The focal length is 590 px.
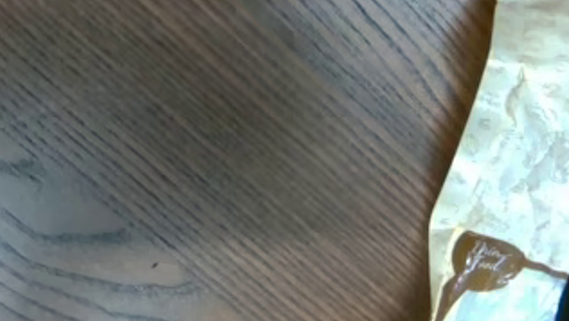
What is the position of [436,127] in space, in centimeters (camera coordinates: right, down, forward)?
(5.0, -1.1, 19.8)

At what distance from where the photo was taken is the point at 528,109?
197 mm

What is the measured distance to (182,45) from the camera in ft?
0.592

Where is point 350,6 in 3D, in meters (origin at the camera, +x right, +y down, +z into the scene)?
(0.020, -0.048, 0.181)

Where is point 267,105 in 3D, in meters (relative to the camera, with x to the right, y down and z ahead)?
(-0.006, -0.018, 0.190)

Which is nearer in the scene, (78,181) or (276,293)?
(78,181)

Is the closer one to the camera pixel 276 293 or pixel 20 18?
pixel 20 18

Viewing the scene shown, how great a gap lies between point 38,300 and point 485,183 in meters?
0.160

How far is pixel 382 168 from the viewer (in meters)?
0.201

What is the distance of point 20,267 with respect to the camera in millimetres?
202

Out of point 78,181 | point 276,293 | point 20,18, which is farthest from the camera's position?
point 276,293

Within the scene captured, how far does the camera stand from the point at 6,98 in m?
0.180

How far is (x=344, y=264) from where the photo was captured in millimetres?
212

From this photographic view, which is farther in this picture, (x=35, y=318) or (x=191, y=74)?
(x=35, y=318)

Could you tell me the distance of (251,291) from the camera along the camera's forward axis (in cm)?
21.3

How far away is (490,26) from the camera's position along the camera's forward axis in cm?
18.9

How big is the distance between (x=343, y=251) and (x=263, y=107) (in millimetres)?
59

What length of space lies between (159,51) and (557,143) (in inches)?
5.33

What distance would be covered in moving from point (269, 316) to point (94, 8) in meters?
0.123

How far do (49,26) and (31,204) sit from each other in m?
0.061

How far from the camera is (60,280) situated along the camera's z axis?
0.671 ft

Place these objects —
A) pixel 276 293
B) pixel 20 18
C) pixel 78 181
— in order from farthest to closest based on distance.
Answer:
pixel 276 293, pixel 78 181, pixel 20 18

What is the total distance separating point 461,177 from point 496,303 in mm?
50
